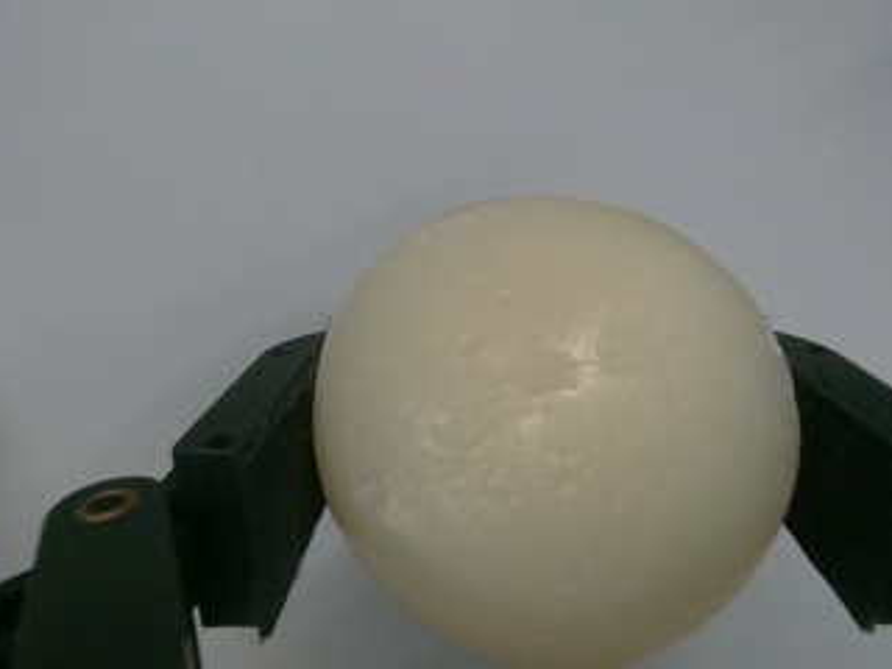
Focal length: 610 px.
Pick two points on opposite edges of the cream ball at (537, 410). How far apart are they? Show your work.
True span ≈ 6.1 cm
Endpoints: (382, 255), (727, 600)
Span in pixels = √((727 − 382)² + (600 − 255)²) = 488 px
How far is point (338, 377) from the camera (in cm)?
7.7
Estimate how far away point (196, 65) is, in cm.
23.7
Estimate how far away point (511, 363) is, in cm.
7.1
